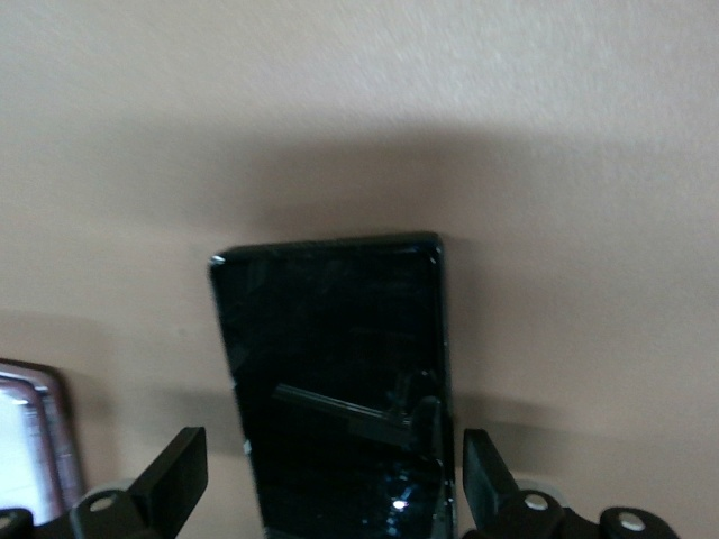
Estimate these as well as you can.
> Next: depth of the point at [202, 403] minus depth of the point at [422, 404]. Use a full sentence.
Seen from the camera, the point at [202, 403] lies further off than the point at [422, 404] by about 0.030 meters.
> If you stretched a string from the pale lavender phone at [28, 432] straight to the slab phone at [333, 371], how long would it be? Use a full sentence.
The distance separating the pale lavender phone at [28, 432] and the slab phone at [333, 371] is roughly 0.119 meters.
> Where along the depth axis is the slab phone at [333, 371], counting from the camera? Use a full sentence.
The camera sees the slab phone at [333, 371] at a depth of 0.132 meters.
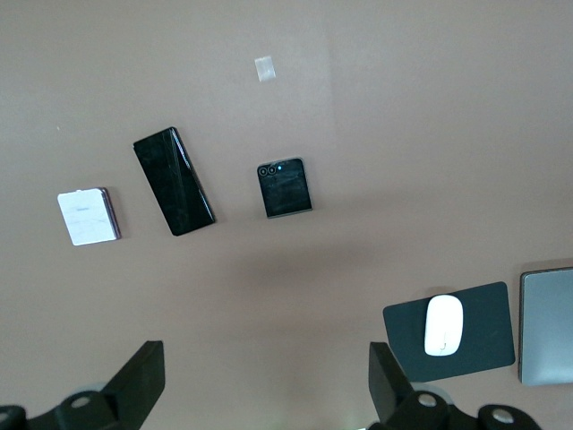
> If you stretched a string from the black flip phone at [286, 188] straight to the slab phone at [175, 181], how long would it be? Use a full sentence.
The distance separating the black flip phone at [286, 188] and the slab phone at [175, 181] is roughly 0.172 meters.
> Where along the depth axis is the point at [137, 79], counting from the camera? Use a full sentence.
The camera sees the point at [137, 79] at a depth of 0.501 meters.
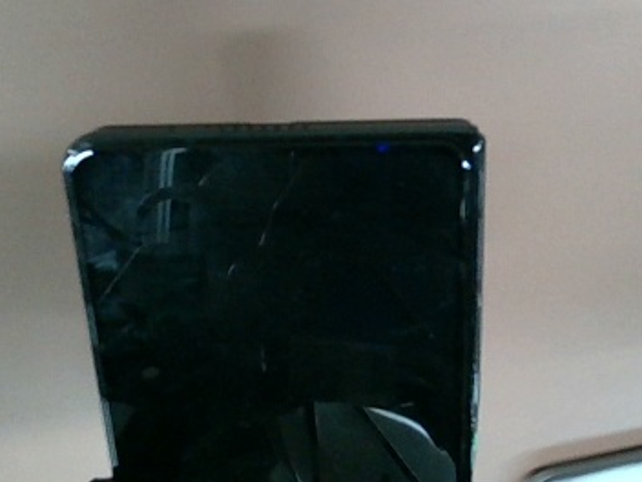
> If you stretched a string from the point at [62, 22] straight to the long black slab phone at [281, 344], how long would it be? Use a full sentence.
The distance separating the point at [62, 22] and the long black slab phone at [281, 344] is roughly 0.134 meters.
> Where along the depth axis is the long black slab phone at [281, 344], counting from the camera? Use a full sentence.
The camera sees the long black slab phone at [281, 344] at a depth of 0.124 meters.
